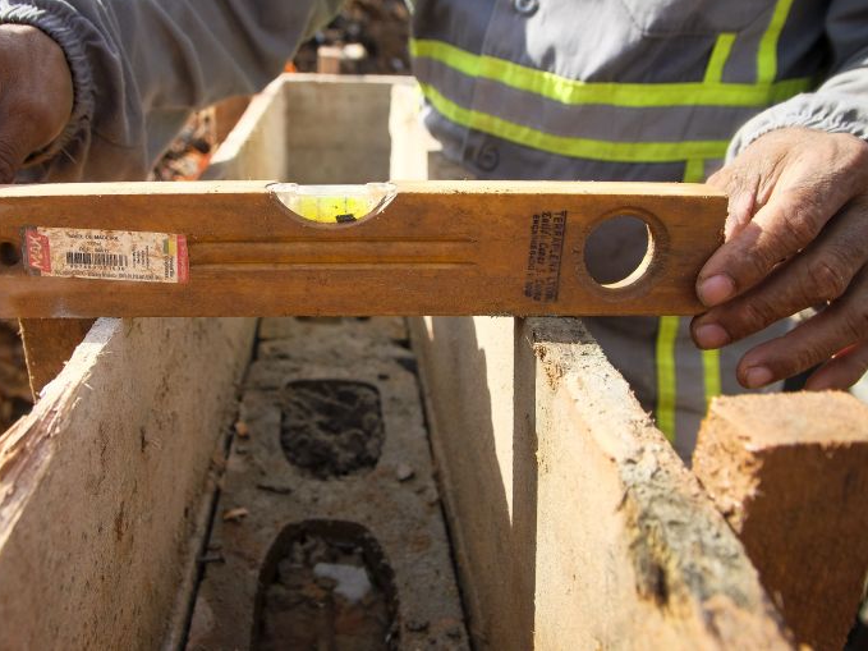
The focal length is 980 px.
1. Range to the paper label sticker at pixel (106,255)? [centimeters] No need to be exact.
40 centimetres
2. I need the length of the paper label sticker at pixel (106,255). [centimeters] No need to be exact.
7 centimetres
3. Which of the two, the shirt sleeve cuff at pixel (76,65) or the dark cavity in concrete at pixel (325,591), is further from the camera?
the dark cavity in concrete
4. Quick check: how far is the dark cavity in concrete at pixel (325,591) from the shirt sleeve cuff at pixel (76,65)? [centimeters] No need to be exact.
32 centimetres
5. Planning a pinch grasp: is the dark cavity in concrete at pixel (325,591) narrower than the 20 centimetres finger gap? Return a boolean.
true
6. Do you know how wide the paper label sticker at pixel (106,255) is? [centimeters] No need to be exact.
2 centimetres
